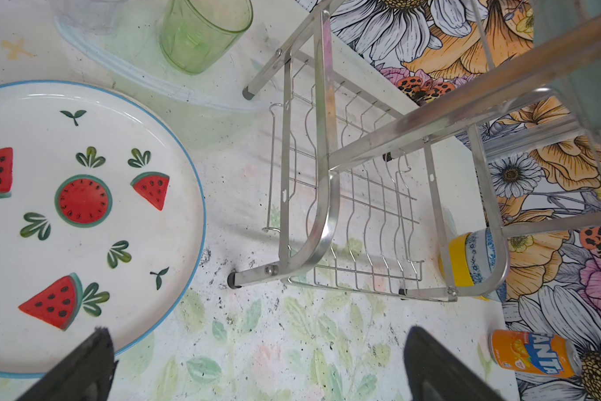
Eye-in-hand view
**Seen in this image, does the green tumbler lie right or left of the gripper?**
left

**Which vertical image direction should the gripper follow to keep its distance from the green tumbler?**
down

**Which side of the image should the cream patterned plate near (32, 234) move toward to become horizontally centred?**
right

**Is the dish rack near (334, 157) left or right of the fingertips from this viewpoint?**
right

